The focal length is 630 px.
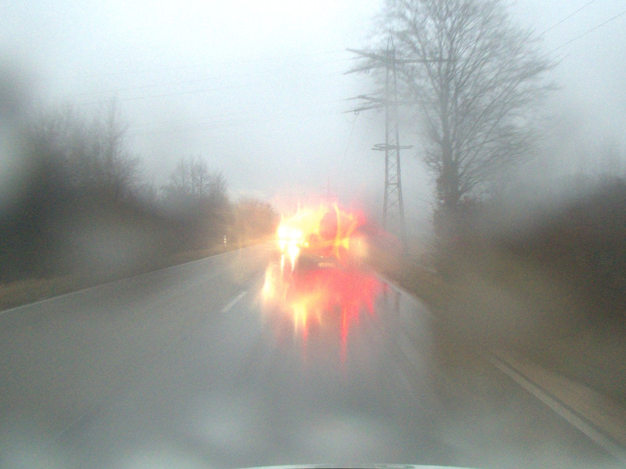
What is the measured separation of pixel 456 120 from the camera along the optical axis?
83.5 ft

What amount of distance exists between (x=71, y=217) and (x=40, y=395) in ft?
69.3

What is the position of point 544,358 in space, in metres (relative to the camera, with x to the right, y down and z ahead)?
(2.88, 1.47, 7.78)

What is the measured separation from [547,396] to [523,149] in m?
19.3

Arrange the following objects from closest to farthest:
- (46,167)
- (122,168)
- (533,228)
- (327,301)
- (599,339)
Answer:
(599,339) < (533,228) < (327,301) < (46,167) < (122,168)

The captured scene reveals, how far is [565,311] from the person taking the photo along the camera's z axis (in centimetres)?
1196

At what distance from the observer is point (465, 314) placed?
1160 cm

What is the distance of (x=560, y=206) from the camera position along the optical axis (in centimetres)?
1310

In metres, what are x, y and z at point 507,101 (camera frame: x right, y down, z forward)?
(7.53, -4.93, 24.22)

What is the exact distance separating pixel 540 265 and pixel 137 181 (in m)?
24.4

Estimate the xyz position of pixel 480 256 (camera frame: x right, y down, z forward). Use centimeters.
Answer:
(512, 63, 1913)

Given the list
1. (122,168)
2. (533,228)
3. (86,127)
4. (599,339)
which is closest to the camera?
(599,339)

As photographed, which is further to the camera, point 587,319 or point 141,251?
point 141,251

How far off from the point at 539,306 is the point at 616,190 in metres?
3.28

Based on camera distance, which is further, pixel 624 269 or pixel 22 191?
pixel 22 191

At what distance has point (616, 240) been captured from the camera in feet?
33.5

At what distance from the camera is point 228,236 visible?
44.9m

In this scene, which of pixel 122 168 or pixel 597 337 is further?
pixel 122 168

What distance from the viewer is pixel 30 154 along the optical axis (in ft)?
76.1

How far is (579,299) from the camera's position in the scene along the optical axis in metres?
12.1

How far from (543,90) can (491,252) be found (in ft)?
30.9

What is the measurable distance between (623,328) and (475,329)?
7.14 feet

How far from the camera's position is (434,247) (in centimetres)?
2629
